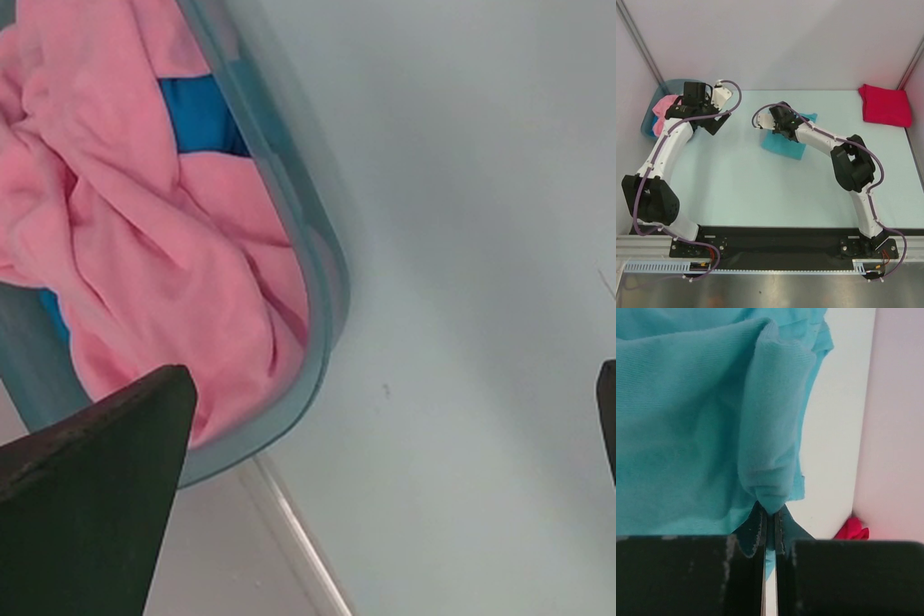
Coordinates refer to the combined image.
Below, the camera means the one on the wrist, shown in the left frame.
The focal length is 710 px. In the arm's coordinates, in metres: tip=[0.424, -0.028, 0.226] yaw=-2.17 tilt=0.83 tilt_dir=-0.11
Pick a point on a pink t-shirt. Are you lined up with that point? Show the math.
Pink t-shirt: at (123, 217)
Going straight down, the gripper lands at: (600, 263)
Offset right in the image ≈ -0.225 m
Offset up in the image ≈ 0.022 m
Image right, in the arm's axes = (cos(yaw), sin(yaw)) = (cos(-2.17), sin(-2.17)) = (-0.564, -0.826)
Image up, in the arm's axes = (-sin(yaw), cos(yaw)) = (0.826, -0.564)
Move = offset right × image right + offset up × image up = -0.225 × (-0.564, -0.826) + 0.022 × (0.826, -0.564) = (0.145, 0.173) m
Target = tip + move = (0.424, -0.028) + (0.145, 0.173) = (0.569, 0.145) m
Distance to move = √(0.145² + 0.173²) = 0.226 m
Lined up (within 0.02 m)? 0.226 ≥ 0.02, so no
